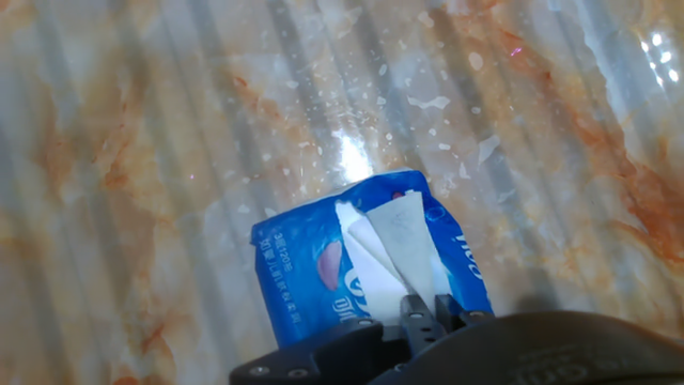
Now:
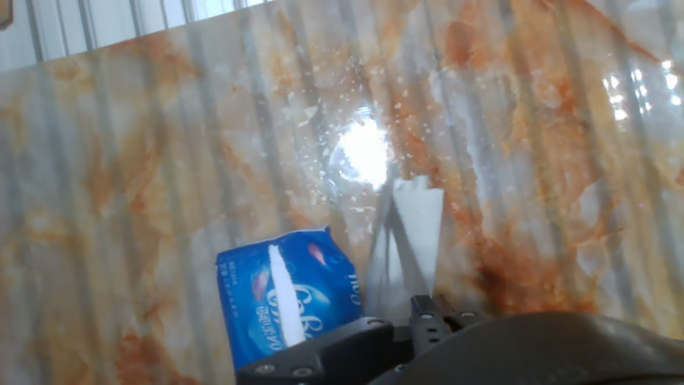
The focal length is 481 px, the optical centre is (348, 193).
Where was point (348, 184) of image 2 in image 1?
[422, 112]
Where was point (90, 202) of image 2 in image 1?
[43, 184]
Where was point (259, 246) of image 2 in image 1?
[318, 205]
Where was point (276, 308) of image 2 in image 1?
[362, 299]
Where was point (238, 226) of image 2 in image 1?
[269, 191]
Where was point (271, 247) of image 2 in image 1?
[339, 204]
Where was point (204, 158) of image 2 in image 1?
[207, 100]
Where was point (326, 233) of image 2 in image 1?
[418, 174]
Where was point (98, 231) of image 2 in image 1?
[60, 225]
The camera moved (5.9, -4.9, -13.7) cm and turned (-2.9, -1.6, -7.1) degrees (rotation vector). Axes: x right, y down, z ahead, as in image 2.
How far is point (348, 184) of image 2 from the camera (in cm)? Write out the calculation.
Match in image 1: (422, 112)
Lens distortion: small
Without the rotation = (422, 112) rotated by (2.9, 1.6, 7.1) degrees = (448, 97)
Parallax in x = 448 - 348 = 100 px
Pixels from centre = 448 - 348 = 100 px
Depth = (focal length * move right - pixels from centre * move ahead) / parallax = (481 * 5.9 - 100 * (-13.7)) / 100 = (2837.9 - (-1370)) / 100 = 4207.9 / 100 = 42.1 cm
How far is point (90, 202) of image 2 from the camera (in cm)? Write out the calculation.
Match in image 1: (43, 184)
Lens distortion: small
Without the rotation = (43, 184) rotated by (2.9, 1.6, 7.1) degrees = (65, 124)
Parallax in y = 124 - 202 = -78 px
Pixels from centre = 124 - 193 = -69 px
Depth = (focal length * move down - pixels from centre * move ahead) / parallax = (481 * (-4.9) - (-69) * (-13.7)) / (-78) = (-2356.9 - 945.3) / (-78) = -3302.2 / (-78) = 42.3 cm
